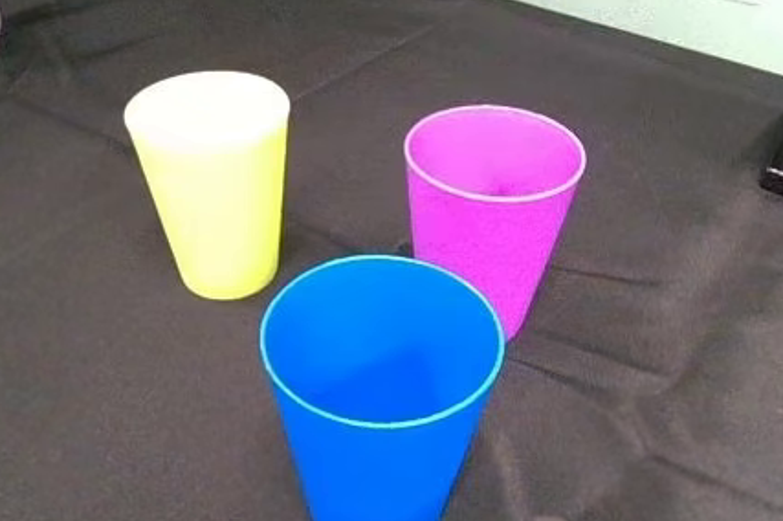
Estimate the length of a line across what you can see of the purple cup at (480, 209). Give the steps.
True size ≈ 5.7 cm
Opposite edges: (407, 181), (556, 239)
Apparent size = √((556 - 407)² + (239 - 181)²) = 160 px
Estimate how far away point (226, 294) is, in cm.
31.8
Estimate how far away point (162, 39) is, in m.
0.533
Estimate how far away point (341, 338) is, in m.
0.227
